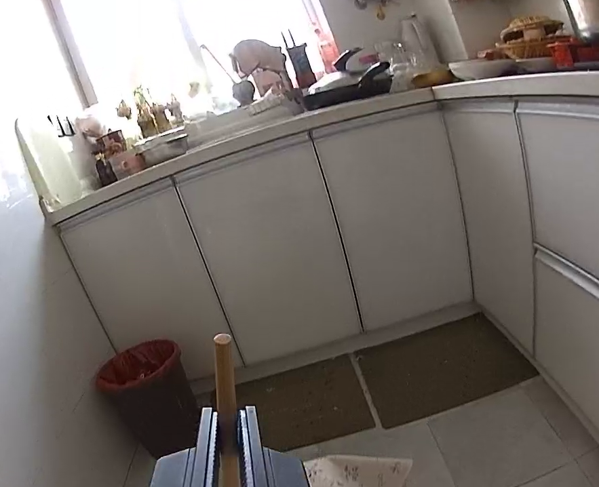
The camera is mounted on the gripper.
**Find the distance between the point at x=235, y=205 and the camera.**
~118.0 cm

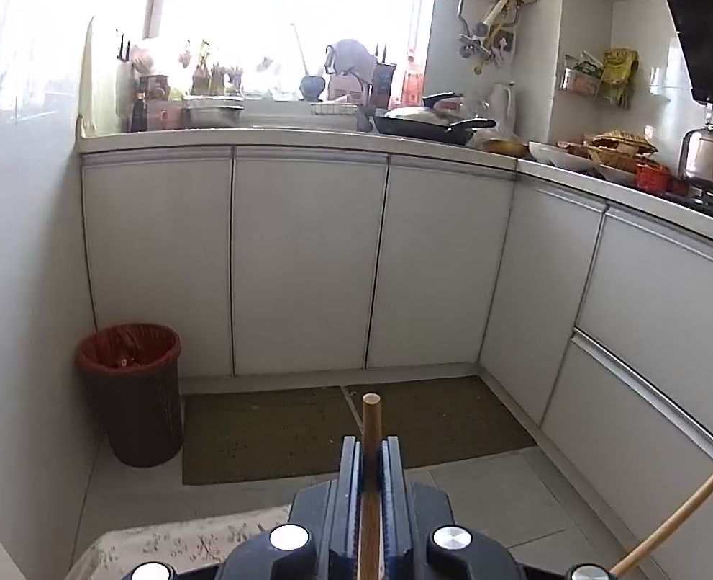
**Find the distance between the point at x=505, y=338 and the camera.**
~133.1 cm

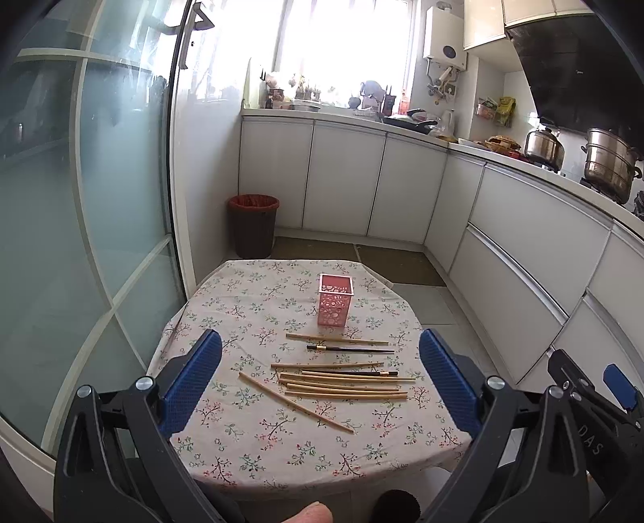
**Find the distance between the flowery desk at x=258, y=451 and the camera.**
~30.5 cm

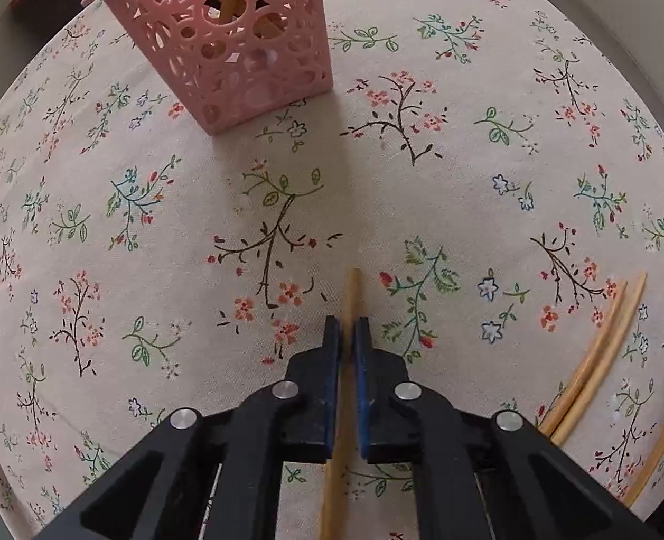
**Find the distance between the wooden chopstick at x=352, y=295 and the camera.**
~12.9 cm

